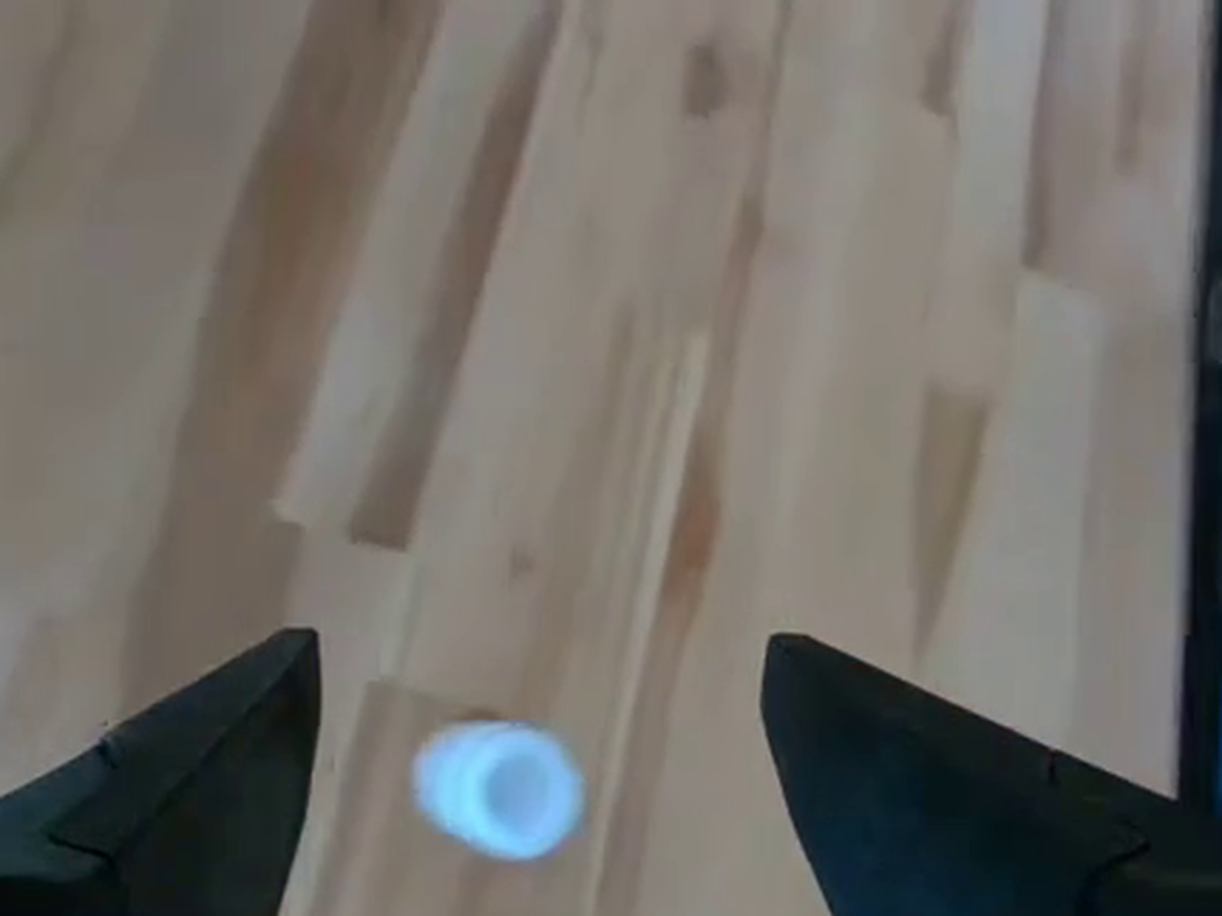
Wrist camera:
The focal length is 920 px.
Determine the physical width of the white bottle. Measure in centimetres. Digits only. 3.6
